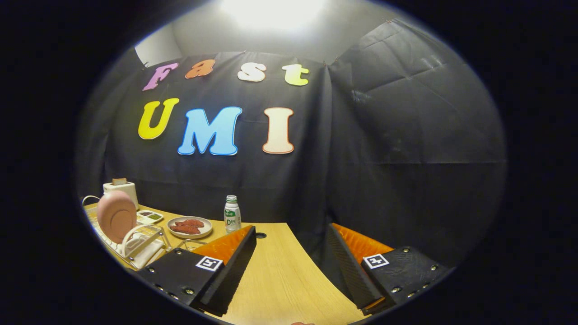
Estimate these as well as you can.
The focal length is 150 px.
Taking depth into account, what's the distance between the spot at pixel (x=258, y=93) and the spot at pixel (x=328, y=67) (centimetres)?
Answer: 61.2 cm
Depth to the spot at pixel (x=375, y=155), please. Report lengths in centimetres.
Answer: 56.0 cm
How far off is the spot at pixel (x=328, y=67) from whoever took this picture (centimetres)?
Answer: 84.6 cm
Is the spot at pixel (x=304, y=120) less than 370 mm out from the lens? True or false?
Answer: False
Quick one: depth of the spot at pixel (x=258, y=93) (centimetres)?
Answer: 74.5 cm
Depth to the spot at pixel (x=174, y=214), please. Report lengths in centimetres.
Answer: 55.2 cm
